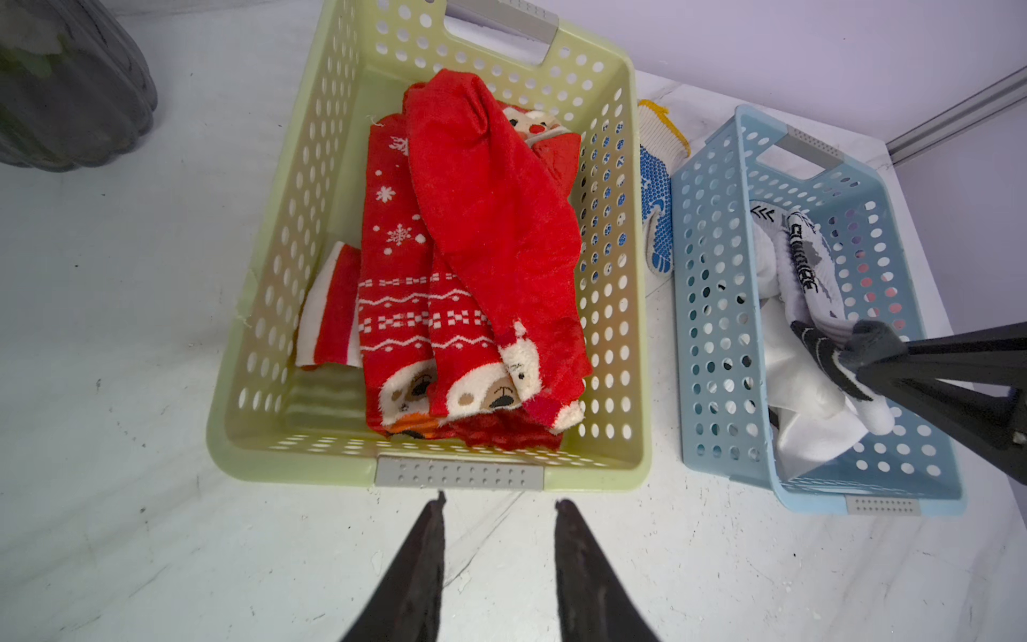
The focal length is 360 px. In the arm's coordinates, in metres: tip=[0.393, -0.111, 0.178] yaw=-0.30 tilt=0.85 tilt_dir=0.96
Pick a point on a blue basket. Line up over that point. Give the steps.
Blue basket: pixel (896, 475)
Going straight down, the gripper lands at: (452, 491)
Offset right in the image ≈ 0.402 m
Offset up in the image ≈ -0.007 m (measured in the arm's xy plane; from this camera angle, the point appears above the landing spot)
Image right, in the arm's axes = (cos(yaw), sin(yaw)) = (cos(-0.30), sin(-0.30)) = (0.955, -0.296)
Image up, in the arm's axes = (-sin(yaw), cos(yaw)) = (0.296, 0.955)
Move = offset right × image right + offset up × image up = 0.402 × (0.955, -0.296) + (-0.007) × (0.296, 0.955) = (0.382, -0.126) m
Goal = tip + move = (0.393, -0.111) + (0.382, -0.126) = (0.775, -0.237) m
Distance to move = √(0.382² + (-0.126)²) = 0.402 m
Lined up before the move (within 0.02 m)? 0.402 ≥ 0.02, so no
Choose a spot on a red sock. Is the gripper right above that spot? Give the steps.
Red sock: pixel (497, 212)
Going straight down, the gripper lands at: (452, 491)
Offset right in the image ≈ 0.023 m
Offset up in the image ≈ 0.144 m
Image right, in the arm's axes = (cos(yaw), sin(yaw)) = (cos(-0.30), sin(-0.30)) = (0.955, -0.296)
Image up, in the arm's axes = (-sin(yaw), cos(yaw)) = (0.296, 0.955)
Move = offset right × image right + offset up × image up = 0.023 × (0.955, -0.296) + 0.144 × (0.296, 0.955) = (0.065, 0.131) m
Goal = tip + move = (0.393, -0.111) + (0.065, 0.131) = (0.458, 0.020) m
Distance to move = √(0.065² + 0.131²) = 0.146 m
Lined up (within 0.02 m)? 0.146 ≥ 0.02, so no
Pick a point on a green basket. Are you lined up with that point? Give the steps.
Green basket: pixel (290, 422)
Going straight down, the gripper lands at: (452, 491)
Offset right in the image ≈ -0.084 m
Offset up in the image ≈ 0.032 m
Image right, in the arm's axes = (cos(yaw), sin(yaw)) = (cos(-0.30), sin(-0.30)) = (0.955, -0.296)
Image up, in the arm's axes = (-sin(yaw), cos(yaw)) = (0.296, 0.955)
Move = offset right × image right + offset up × image up = -0.084 × (0.955, -0.296) + 0.032 × (0.296, 0.955) = (-0.071, 0.055) m
Goal = tip + move = (0.393, -0.111) + (-0.071, 0.055) = (0.322, -0.056) m
Distance to move = √((-0.071)² + 0.055²) = 0.090 m
Lined up (within 0.02 m)? 0.090 ≥ 0.02, so no
